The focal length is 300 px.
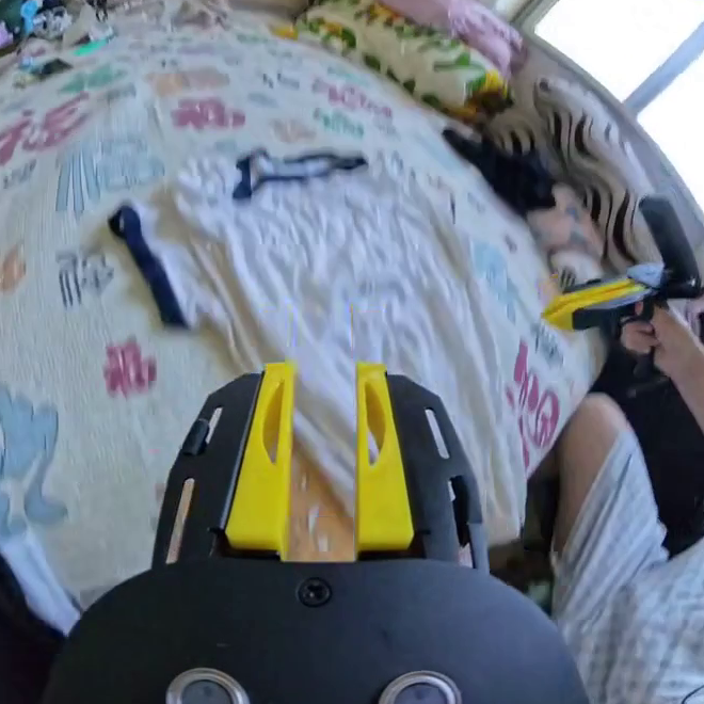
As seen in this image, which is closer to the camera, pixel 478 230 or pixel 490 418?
pixel 490 418

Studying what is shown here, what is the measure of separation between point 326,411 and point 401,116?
84.4cm

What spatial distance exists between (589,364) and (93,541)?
944 millimetres

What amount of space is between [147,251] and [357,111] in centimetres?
63.0

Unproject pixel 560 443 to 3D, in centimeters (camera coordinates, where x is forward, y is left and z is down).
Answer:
(51.2, -42.8, 18.0)

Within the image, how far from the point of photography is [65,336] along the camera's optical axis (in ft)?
0.674

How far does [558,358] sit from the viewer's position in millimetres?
525

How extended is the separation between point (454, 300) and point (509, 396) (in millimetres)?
165

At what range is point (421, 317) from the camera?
39.7 centimetres

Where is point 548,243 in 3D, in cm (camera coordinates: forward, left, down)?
(71.7, -56.1, -30.2)

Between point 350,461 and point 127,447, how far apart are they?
214 millimetres

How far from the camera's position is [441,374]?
37.6 cm

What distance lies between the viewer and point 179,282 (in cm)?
26.8

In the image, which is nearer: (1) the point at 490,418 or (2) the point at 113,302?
(2) the point at 113,302

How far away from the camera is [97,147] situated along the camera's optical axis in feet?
0.915

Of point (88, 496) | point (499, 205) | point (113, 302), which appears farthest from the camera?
point (499, 205)

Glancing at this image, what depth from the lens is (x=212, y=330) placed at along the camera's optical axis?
279 millimetres

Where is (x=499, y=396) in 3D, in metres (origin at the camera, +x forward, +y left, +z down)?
(0.402, -0.214, 0.062)

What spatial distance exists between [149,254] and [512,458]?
0.515 metres

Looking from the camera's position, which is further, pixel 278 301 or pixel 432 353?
pixel 432 353

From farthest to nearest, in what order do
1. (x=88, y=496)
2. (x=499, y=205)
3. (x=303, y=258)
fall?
(x=499, y=205)
(x=303, y=258)
(x=88, y=496)

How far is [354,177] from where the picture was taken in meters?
0.459

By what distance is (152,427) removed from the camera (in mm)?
224
